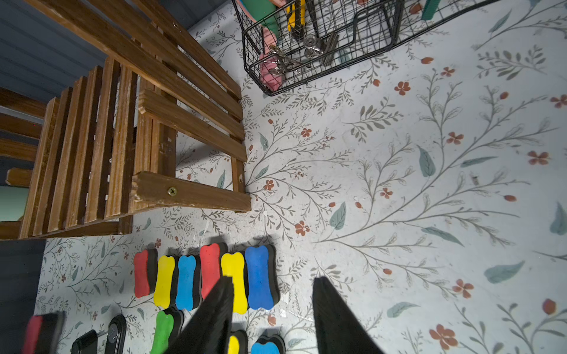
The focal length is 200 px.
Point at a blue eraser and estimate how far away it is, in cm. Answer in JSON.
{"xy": [187, 300], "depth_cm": 29.7}
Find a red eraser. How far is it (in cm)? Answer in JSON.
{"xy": [211, 252], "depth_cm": 29.6}
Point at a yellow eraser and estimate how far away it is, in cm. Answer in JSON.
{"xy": [231, 261], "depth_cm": 27.8}
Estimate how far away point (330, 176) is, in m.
0.264
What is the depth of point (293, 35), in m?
0.307
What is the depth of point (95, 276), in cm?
43.0
